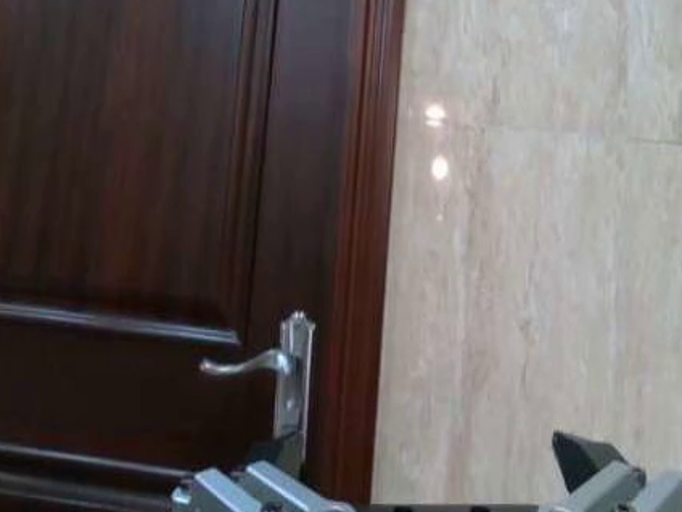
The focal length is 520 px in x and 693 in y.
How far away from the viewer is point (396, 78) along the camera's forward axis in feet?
1.79

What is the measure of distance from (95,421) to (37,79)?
0.35 metres

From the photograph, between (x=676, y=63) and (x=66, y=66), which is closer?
(x=676, y=63)

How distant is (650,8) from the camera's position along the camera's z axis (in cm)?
49.8

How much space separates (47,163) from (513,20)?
0.60m

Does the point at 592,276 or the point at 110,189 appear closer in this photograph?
the point at 592,276

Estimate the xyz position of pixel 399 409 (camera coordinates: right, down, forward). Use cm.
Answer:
(6.0, 11.6, 52.1)

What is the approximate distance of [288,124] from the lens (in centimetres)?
67.2

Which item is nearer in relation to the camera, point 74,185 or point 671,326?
point 671,326

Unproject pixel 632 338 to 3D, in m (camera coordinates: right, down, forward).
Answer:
(0.282, 0.060, 0.475)

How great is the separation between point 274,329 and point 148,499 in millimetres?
218

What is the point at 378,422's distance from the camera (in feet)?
1.73

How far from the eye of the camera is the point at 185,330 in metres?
0.68

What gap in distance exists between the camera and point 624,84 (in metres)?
0.50

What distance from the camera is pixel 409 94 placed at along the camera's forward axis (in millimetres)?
550

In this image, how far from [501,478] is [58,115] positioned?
2.143ft

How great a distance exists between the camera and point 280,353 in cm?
60.4

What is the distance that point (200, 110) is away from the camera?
69.9cm

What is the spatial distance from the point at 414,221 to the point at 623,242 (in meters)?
0.21

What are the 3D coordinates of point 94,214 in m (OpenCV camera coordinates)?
(-0.314, -0.039, 0.716)

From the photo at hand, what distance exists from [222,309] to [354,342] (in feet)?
0.70
